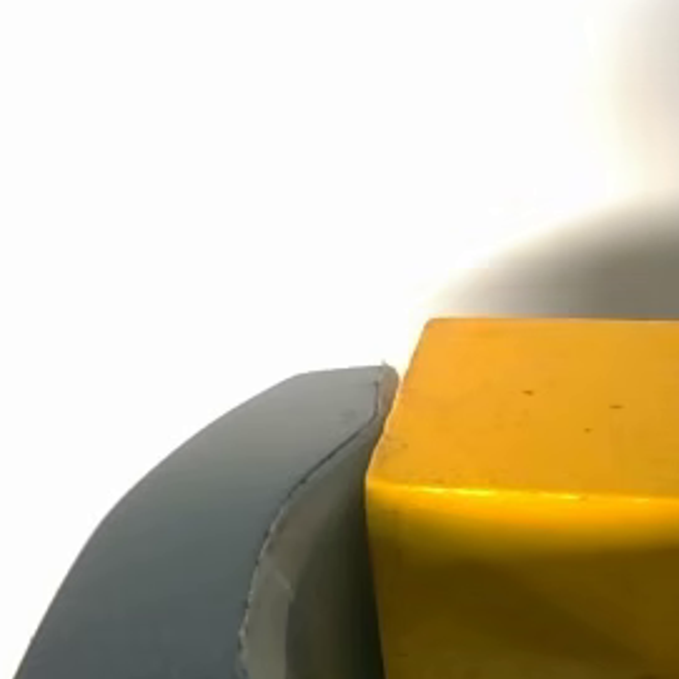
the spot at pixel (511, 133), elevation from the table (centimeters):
0.0
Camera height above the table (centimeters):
20.4
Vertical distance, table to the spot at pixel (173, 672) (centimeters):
15.0
